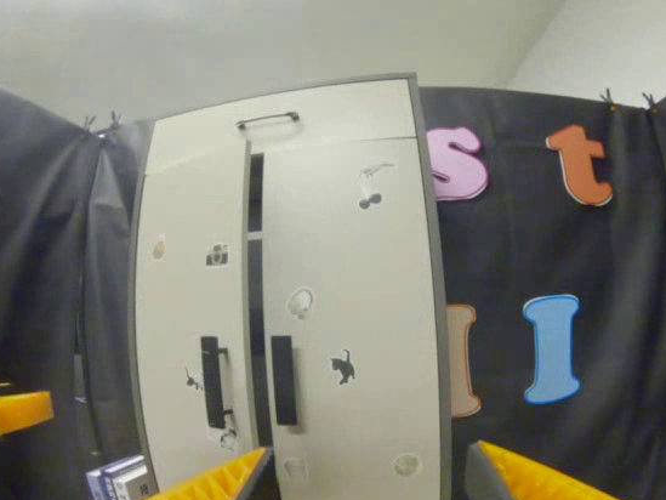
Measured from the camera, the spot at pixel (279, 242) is 60.7 cm away.
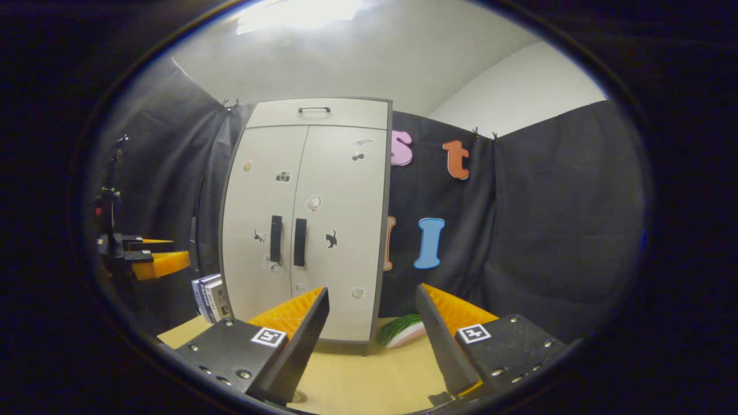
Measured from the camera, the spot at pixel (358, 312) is 49.7 cm away.
